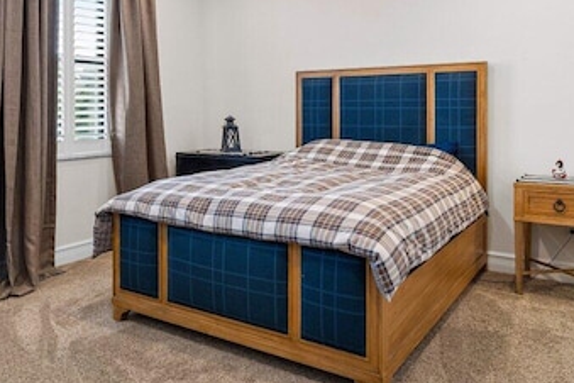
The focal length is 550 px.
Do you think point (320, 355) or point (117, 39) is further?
point (117, 39)

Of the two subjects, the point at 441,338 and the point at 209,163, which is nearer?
the point at 441,338

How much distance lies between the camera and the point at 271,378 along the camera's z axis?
241 centimetres

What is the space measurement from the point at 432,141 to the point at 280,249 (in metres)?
2.01

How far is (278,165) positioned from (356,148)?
1.91 ft

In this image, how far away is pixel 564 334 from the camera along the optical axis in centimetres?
292

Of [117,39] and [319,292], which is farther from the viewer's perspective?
[117,39]

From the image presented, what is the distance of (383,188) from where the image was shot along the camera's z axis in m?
2.87

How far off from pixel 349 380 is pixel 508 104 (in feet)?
7.58

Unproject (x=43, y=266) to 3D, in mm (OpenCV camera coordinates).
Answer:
(-1651, 504, 3684)

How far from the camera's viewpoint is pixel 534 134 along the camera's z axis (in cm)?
376

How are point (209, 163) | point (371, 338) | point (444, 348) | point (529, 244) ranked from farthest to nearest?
1. point (209, 163)
2. point (529, 244)
3. point (444, 348)
4. point (371, 338)

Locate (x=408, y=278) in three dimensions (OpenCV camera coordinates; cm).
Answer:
(51, 36, 243)

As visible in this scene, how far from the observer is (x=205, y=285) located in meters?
2.65

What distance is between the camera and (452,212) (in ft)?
10.0

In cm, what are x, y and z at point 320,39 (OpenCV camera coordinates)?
(27, -125, 447)

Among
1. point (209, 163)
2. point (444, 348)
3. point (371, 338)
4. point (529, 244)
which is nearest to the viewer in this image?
point (371, 338)

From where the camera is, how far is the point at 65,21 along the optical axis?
377 centimetres

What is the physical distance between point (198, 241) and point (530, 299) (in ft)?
6.64

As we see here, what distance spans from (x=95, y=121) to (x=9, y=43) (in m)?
1.02

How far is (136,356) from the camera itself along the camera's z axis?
2.56m

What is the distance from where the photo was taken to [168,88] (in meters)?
4.77

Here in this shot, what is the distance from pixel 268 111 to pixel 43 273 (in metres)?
2.24
